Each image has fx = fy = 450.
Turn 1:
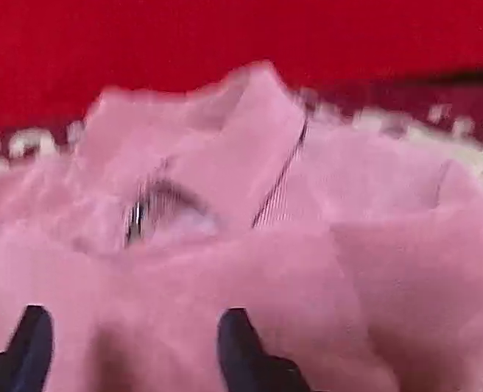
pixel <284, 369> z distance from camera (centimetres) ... 9.4
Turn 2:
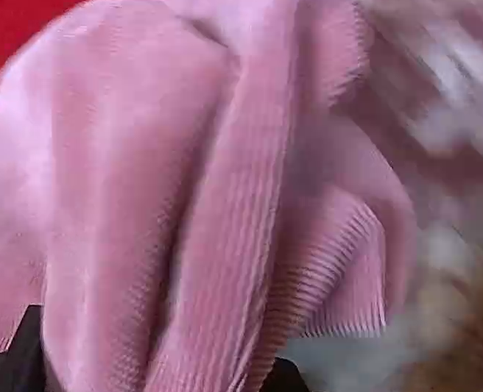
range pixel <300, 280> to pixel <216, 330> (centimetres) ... 2.2
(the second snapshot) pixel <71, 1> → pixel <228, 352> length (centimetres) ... 47.2
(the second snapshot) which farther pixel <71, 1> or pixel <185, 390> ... pixel <71, 1>
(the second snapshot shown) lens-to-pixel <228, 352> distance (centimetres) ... 8.4
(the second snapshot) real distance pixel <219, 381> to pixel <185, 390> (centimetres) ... 0.7
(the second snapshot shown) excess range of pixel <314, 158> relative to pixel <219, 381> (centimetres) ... 2.6
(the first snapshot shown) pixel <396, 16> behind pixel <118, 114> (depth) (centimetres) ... 5.5
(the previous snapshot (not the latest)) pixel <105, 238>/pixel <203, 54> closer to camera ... pixel <105, 238>
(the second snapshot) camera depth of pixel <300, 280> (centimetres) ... 9.7
